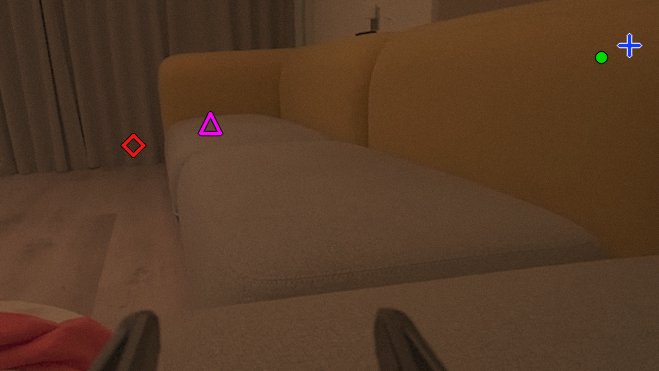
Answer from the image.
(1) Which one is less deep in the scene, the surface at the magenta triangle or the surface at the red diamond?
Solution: surface at the magenta triangle
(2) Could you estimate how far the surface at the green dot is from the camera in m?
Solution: 0.894
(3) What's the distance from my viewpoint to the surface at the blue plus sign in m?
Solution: 0.852
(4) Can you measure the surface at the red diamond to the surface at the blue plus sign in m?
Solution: 3.278
